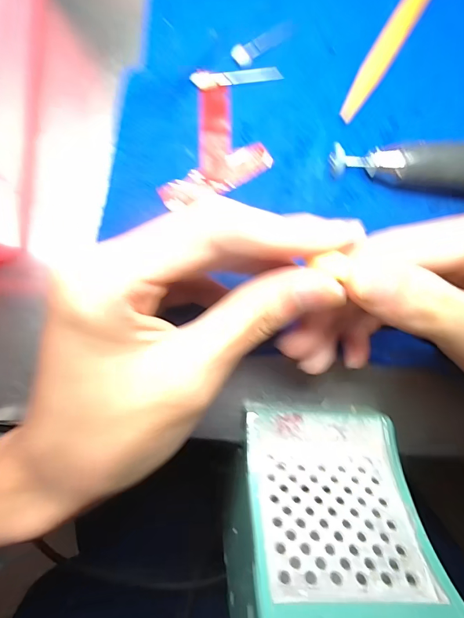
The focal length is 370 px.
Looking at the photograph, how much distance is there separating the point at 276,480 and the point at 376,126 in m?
0.192

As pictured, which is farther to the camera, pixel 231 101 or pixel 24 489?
pixel 231 101

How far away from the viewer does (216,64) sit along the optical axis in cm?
19.5

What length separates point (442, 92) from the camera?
21.1cm

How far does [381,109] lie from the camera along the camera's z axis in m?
0.205

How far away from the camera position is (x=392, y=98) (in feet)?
0.677

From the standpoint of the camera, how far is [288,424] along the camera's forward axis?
0.184 meters

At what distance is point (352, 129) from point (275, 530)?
20.0cm

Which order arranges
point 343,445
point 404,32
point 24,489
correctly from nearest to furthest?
1. point 24,489
2. point 343,445
3. point 404,32

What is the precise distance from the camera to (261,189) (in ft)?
0.641

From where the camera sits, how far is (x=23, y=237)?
18.2 cm

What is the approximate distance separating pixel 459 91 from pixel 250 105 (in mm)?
123

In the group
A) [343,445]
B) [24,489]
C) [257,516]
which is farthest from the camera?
[343,445]

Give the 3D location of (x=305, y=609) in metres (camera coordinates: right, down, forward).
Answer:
(0.026, 0.104, 0.128)

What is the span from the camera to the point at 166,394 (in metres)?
0.120

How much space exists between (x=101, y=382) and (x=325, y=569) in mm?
111

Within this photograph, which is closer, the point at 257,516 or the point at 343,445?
the point at 257,516

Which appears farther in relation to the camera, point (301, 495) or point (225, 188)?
point (225, 188)

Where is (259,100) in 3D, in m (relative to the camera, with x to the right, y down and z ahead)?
(0.015, -0.112, 0.198)

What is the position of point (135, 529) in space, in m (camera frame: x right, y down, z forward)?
(-0.081, 0.186, 0.313)

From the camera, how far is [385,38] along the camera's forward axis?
20.3 cm

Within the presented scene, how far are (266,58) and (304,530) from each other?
0.232m

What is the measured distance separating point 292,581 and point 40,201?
20.5 cm
